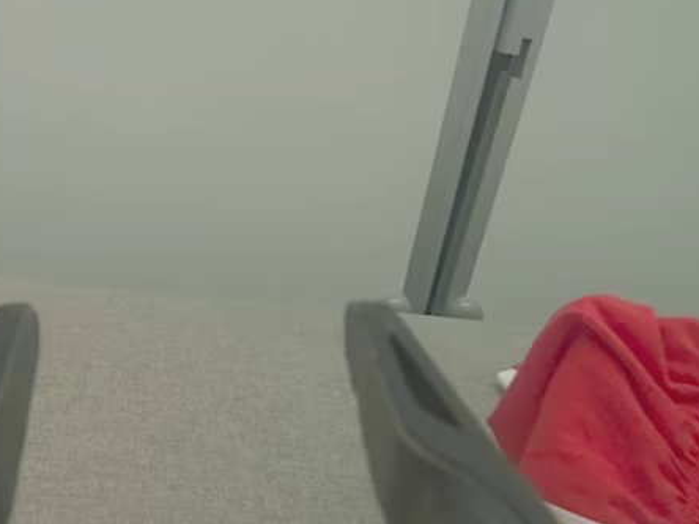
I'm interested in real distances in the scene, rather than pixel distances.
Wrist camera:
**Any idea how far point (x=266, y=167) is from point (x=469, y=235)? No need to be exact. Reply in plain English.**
roughly 21 centimeters

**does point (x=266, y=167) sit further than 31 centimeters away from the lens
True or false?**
true

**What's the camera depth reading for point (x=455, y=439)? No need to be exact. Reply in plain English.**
Roughly 8 centimeters.

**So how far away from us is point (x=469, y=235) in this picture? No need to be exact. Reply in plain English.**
Somewhere near 78 centimeters.

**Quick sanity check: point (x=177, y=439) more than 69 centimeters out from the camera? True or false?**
false

